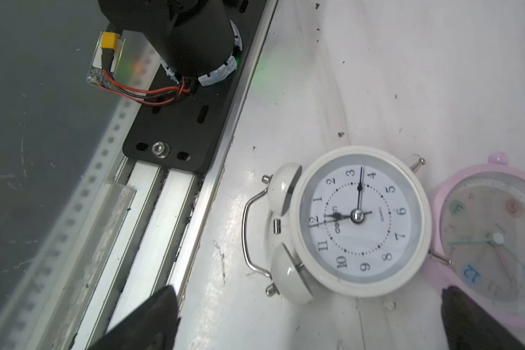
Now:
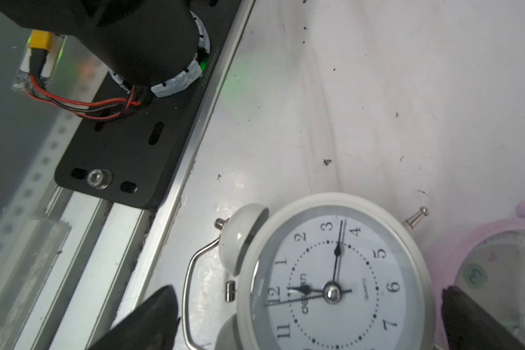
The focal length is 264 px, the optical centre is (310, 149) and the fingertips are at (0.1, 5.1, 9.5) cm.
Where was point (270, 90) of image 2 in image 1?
[292, 79]
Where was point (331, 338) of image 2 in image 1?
[358, 247]
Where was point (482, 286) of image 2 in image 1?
[462, 215]
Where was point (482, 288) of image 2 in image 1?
[463, 217]
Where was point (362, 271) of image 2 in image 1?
[378, 202]
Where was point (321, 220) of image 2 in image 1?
[345, 169]
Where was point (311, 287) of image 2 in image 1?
[341, 214]
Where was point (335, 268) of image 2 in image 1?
[358, 199]
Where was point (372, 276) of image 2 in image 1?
[385, 205]
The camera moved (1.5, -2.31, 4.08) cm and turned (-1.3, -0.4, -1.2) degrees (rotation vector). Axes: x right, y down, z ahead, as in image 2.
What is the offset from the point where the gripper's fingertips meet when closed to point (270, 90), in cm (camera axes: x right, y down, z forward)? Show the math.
In image 1: (292, 79)
Lens distortion: small
With the camera's turn undone = (292, 79) rotated by (1.3, 0.4, 1.2) degrees = (295, 72)
Disparity in x = 295 - 270 = 25 px
Pixels from centre = 295 - 310 = -15 px
Depth = (focal length * move right - pixels from centre * move ahead) / disparity = (264 * 1.5 - (-15) * 4.08) / 25 = (396 - (-61.2)) / 25 = 457.2 / 25 = 18.3 cm
Right of the camera ≈ -2.8 cm
Down from the camera ≈ -3.8 cm
From the fingertips = (right, down, depth) - fingertips = (-2.8, -3.8, 18.3) - (0.1, 5.1, 9.5) = (-2.9, -8.9, 8.8) cm
Between the fingers? no
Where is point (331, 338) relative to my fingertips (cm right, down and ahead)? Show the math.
In image 1: (358, 247)
Lens distortion: small
With the camera's turn undone = (358, 247) rotated by (1.3, 0.4, 1.2) degrees = (358, 241)
Disparity in y = 241 - 338 = -97 px
Pixels from centre = 241 - 149 = 92 px
Depth = (focal length * move down - pixels from centre * move ahead) / disparity = (264 * (-2.31) - 92 * 4.08) / (-97) = (-609.84 - 375.36) / (-97) = -985.2 / (-97) = 10.2 cm
Right of the camera ≈ 0.8 cm
Down from the camera ≈ 6.8 cm
From the fingertips = (right, down, depth) - fingertips = (0.8, 6.8, 10.2) - (0.1, 5.1, 9.5) = (0.7, 1.7, 0.7) cm
Between the fingers? no
